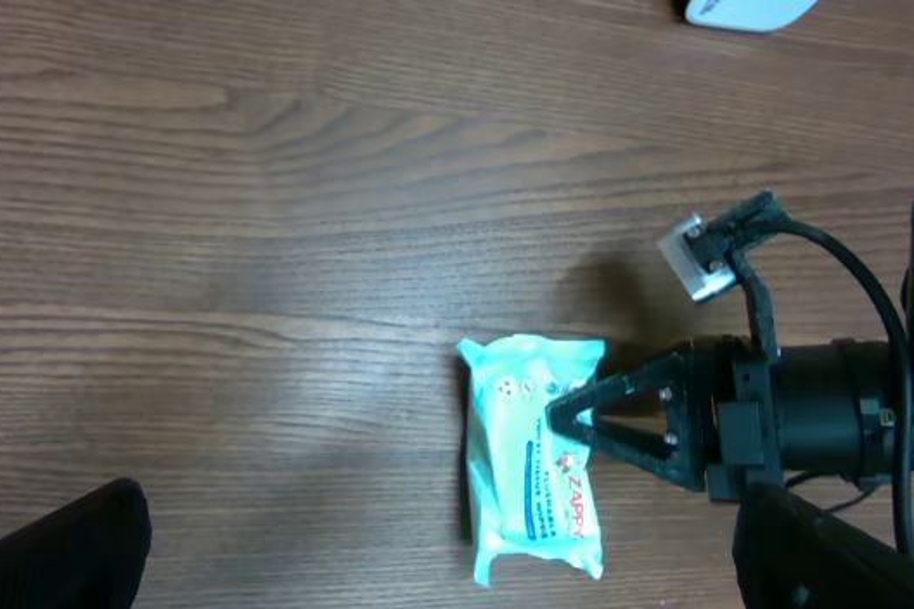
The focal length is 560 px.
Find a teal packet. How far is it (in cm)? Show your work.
Pixel: (532, 507)
Edges: (530, 335), (541, 558)
Span in the image = sqrt((541 - 530)**2 + (558 - 335)**2) = 223 px
Actual span ~ 11.4 cm
Distance from the camera = focal length * actual span / span in the image = 560 * 11.4 / 223 = 28.6 cm
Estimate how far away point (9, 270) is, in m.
0.265
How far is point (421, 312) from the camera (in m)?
0.310
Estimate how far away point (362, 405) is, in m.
0.297
